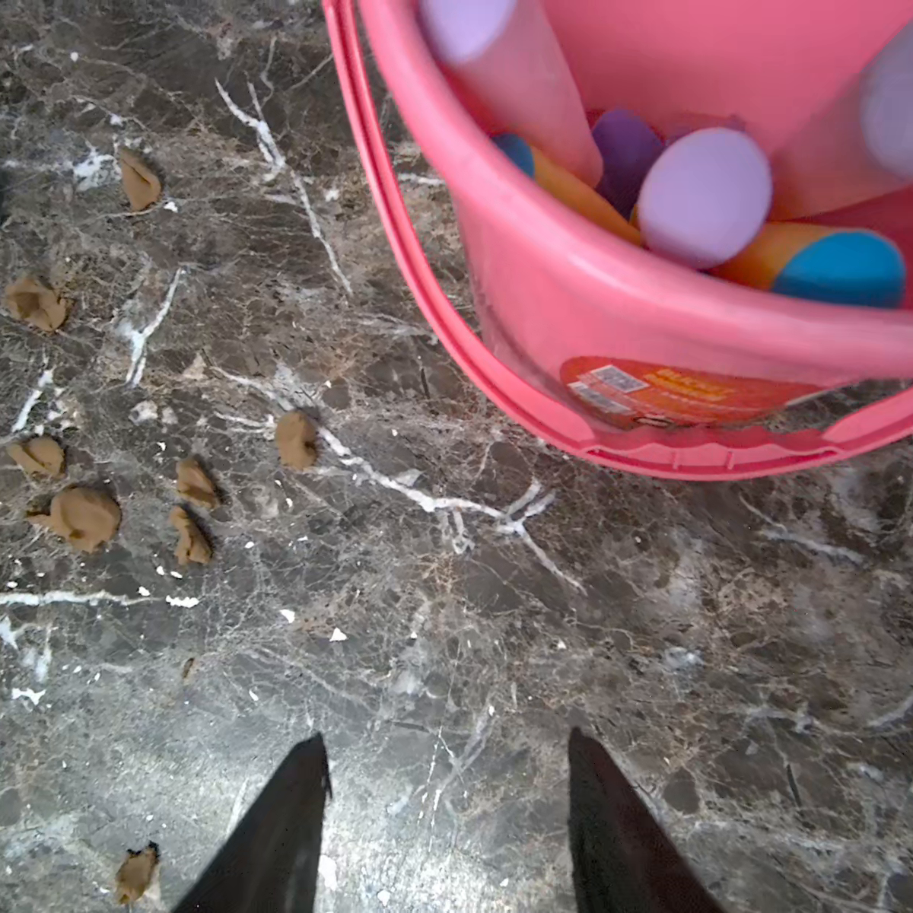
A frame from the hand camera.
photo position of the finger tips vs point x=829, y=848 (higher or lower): higher
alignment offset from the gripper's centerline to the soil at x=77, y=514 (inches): 7 left / 2 down
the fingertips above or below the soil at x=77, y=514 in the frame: below
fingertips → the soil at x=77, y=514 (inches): 10
